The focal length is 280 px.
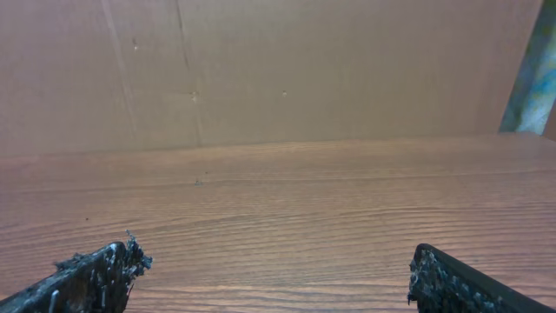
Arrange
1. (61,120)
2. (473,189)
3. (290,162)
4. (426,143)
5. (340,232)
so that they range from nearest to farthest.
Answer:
(340,232) → (473,189) → (290,162) → (426,143) → (61,120)

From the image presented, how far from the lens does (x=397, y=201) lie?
1.370ft

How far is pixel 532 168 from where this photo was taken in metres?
0.474

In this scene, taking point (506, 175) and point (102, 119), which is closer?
point (506, 175)

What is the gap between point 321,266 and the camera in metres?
0.318

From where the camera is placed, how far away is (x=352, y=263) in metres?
0.319

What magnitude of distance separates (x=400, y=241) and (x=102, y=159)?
0.604 meters

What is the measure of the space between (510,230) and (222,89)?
1.723 ft

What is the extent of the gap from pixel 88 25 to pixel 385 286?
665mm

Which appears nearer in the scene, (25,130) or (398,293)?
(398,293)

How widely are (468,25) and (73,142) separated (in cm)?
87.0

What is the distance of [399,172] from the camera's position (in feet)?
1.604

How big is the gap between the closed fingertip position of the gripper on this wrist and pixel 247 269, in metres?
0.247

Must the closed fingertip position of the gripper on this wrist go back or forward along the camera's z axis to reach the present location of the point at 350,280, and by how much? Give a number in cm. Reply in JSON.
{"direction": "forward", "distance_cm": 20.5}

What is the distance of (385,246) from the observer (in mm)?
339

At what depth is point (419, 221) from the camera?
37.6 cm

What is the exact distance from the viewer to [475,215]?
1.239ft

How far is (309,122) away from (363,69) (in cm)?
15.2

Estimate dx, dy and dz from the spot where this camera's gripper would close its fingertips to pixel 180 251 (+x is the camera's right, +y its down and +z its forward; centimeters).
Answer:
(-11.9, 8.6, 25.7)

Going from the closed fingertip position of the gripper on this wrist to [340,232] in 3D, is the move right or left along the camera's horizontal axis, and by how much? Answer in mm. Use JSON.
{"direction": "right", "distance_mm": 84}

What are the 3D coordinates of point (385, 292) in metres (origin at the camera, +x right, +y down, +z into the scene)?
(0.111, 0.139, 0.284)

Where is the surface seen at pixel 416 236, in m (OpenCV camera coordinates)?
(0.176, 0.101, 0.351)

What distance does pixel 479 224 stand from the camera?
14.25 inches

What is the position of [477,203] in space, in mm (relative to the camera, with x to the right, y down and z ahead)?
(290, 69, 402)

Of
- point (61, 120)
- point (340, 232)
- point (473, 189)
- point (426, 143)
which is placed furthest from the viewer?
point (61, 120)

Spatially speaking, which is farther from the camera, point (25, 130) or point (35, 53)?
point (25, 130)

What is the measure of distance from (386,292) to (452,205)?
0.193 m
